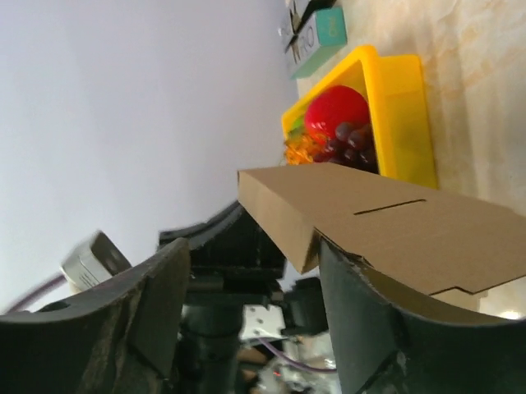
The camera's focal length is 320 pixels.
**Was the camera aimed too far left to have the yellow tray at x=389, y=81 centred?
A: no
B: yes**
B

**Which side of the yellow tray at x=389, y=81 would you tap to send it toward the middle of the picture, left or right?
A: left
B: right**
B

